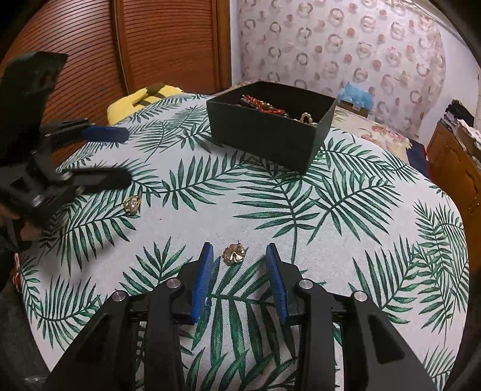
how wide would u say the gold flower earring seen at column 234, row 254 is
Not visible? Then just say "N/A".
approx. 1.8 cm
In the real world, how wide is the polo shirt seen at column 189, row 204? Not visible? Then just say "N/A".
N/A
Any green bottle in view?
no
